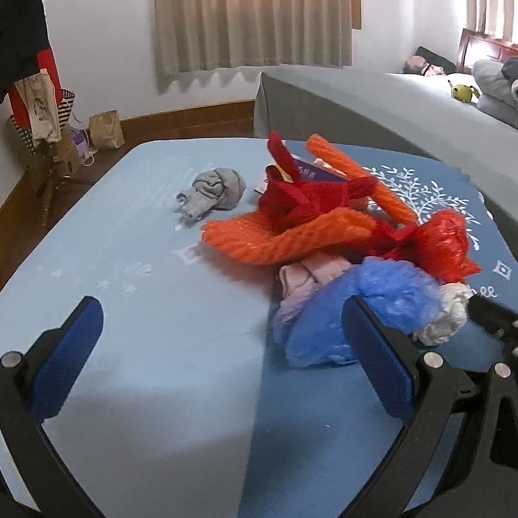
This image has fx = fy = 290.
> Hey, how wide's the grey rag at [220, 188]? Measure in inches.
~1.7 inches.
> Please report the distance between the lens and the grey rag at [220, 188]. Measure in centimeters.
~31.1 centimeters.
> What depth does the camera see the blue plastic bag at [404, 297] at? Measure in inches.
~5.6 inches.
